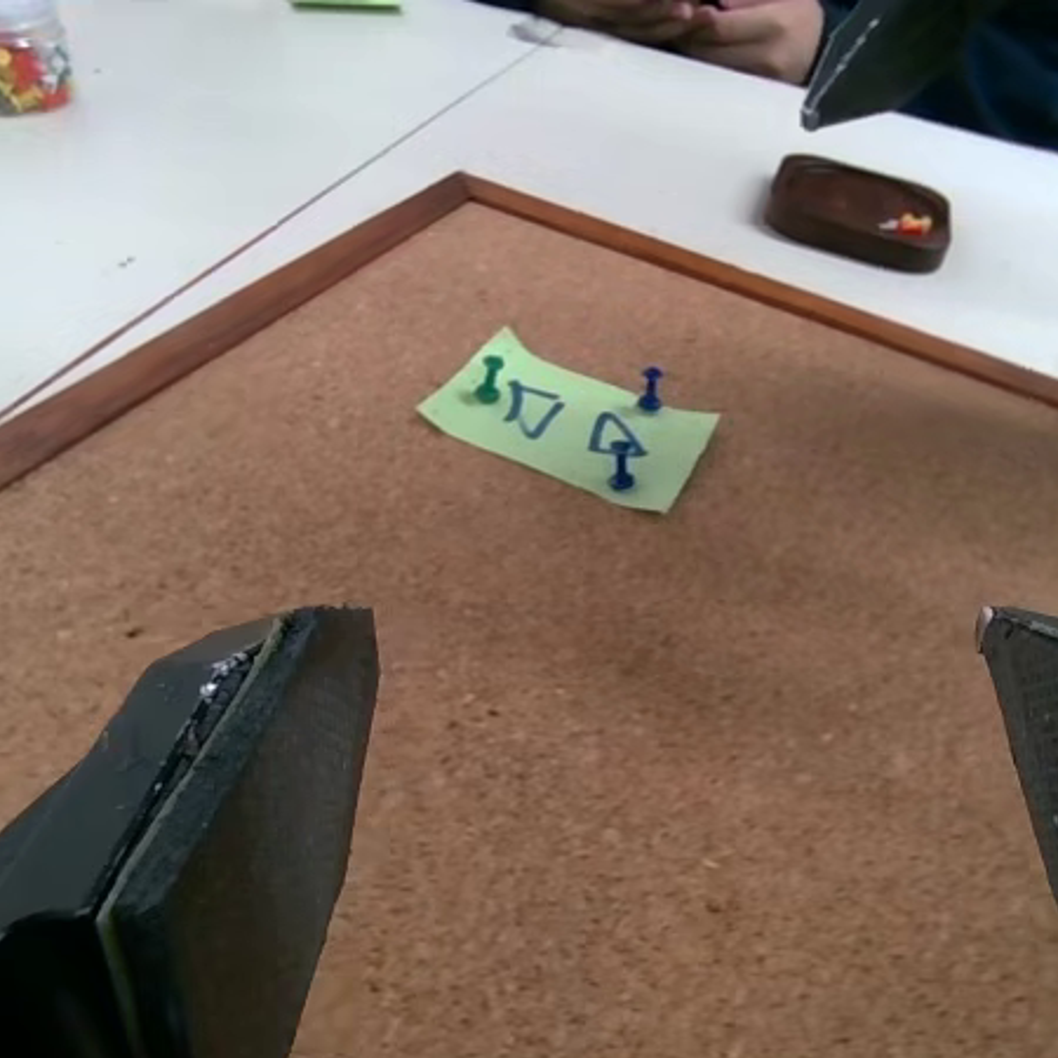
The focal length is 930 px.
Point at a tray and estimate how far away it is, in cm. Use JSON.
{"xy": [859, 210], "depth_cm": 45.2}
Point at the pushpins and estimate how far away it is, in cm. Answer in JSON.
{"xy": [621, 466], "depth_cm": 25.5}
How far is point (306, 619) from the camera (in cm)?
8.6
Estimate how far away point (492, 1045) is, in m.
0.15
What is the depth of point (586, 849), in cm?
17.5
